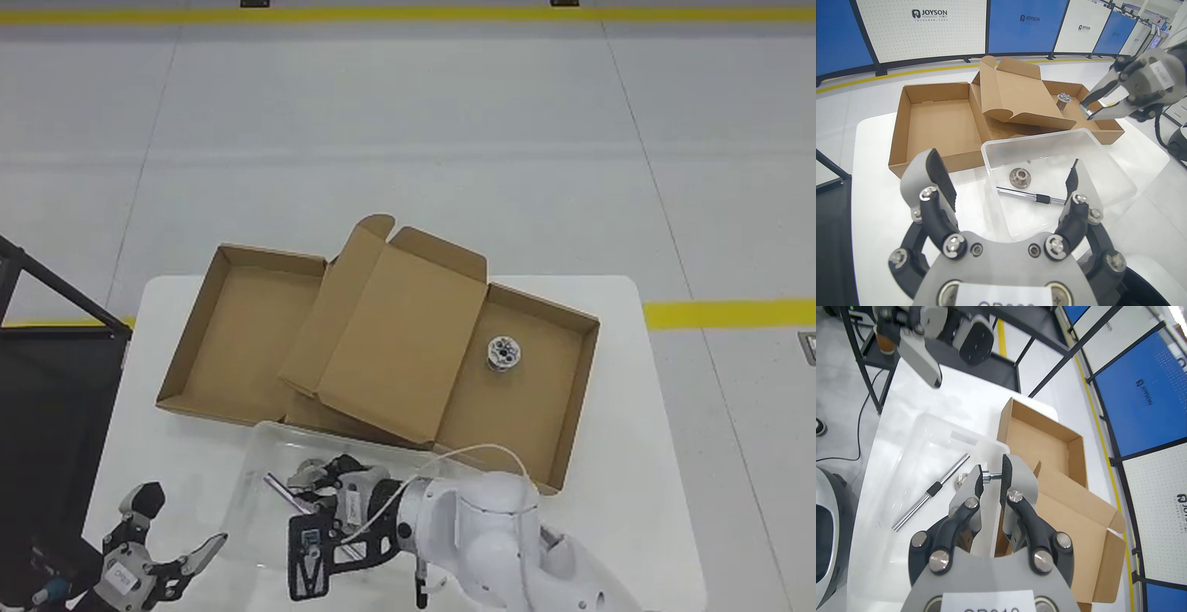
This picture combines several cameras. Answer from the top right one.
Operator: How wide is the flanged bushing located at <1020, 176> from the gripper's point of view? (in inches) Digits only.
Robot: 2.2
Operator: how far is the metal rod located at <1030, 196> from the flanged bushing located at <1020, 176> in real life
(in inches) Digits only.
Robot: 2.2
